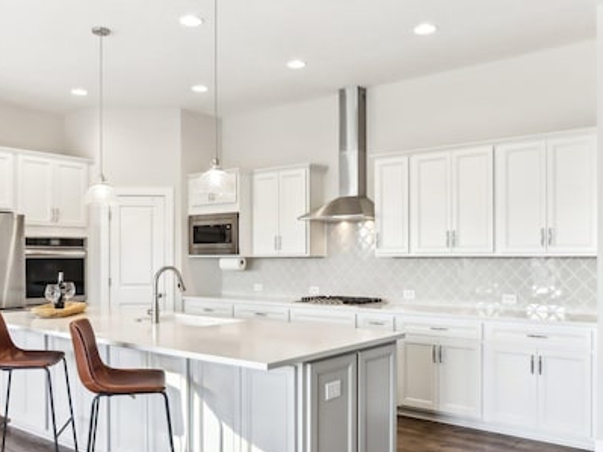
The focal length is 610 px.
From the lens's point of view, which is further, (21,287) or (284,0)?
(21,287)

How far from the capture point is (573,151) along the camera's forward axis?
4462 mm

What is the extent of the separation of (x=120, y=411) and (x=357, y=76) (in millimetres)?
3542

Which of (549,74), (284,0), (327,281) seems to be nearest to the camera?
(284,0)

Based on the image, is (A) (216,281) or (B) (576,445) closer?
(B) (576,445)

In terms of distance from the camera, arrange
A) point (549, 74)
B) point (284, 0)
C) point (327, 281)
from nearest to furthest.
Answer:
point (284, 0) < point (549, 74) < point (327, 281)

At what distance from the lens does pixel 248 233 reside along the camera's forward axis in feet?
20.8

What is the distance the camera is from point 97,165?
6.50 metres

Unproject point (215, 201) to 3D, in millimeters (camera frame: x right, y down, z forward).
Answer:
(-917, -251, 6462)

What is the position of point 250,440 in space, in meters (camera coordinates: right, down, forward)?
(-0.25, 1.05, 2.91)

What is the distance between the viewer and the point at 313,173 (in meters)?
6.06

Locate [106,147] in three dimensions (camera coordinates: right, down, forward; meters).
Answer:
(-2.09, -0.83, 6.51)

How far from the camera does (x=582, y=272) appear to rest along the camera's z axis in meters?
4.75

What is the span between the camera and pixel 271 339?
3144 millimetres

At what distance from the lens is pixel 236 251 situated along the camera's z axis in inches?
249

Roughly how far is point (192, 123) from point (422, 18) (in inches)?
129

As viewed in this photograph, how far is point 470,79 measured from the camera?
17.6ft

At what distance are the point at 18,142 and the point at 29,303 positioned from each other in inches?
69.7

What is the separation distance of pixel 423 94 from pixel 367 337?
3.14 metres

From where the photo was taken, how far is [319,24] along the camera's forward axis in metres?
4.35

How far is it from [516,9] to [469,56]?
3.13 feet

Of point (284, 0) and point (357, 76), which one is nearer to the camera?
point (284, 0)

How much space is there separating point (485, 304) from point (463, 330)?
2.31 ft
